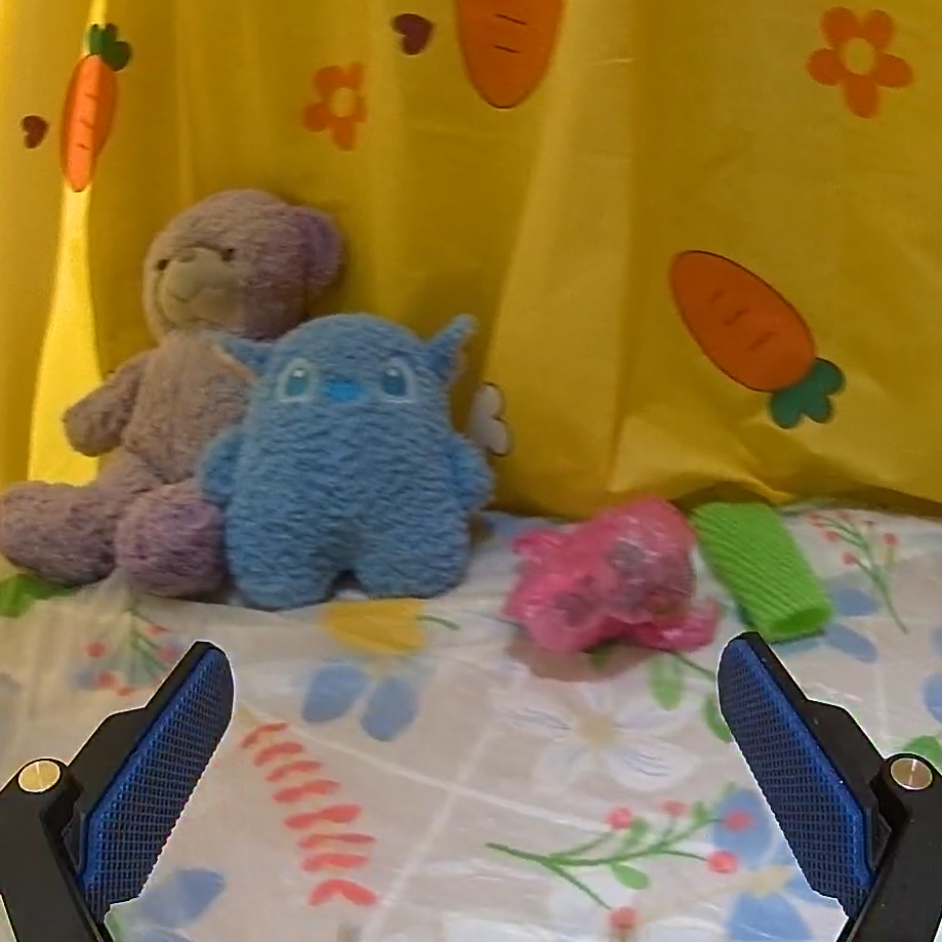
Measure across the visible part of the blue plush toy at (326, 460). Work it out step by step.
Actual size ~ 19.6 cm
Edge pixels: (200, 471), (477, 448)
Apparent size = sqrt((477 - 200)**2 + (471 - 448)**2) = 278 px
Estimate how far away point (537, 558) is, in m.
0.366
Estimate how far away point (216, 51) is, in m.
0.442
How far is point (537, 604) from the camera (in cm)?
33.2
